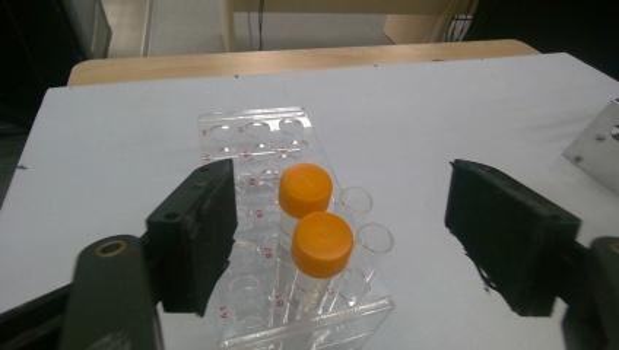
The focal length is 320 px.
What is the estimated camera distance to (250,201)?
0.180 metres

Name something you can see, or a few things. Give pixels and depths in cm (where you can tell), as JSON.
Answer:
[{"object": "clear plastic rack", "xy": [269, 225]}, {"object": "white worktop", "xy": [440, 110], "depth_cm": 39.6}]

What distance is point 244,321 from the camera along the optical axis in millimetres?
134

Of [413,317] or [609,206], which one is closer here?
[413,317]

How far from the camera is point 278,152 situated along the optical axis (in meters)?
0.210

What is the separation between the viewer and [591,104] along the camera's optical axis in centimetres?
45.0

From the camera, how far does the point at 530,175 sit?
0.328 meters

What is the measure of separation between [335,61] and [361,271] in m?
0.405

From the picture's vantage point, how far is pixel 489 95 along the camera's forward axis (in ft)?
1.432

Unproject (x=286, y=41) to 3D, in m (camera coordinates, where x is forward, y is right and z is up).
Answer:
(1.969, -0.140, 0.833)

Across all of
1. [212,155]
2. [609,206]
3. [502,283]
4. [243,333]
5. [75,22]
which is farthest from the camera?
[75,22]

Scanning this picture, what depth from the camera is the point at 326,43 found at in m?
2.025

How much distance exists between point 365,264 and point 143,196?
0.194m

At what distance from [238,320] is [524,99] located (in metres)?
0.480

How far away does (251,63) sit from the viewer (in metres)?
0.461

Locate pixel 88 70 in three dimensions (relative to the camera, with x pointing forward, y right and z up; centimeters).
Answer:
(40.8, -28.7, 13.6)

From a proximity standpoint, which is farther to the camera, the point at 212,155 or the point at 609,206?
the point at 609,206

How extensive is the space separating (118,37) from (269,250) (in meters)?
2.160
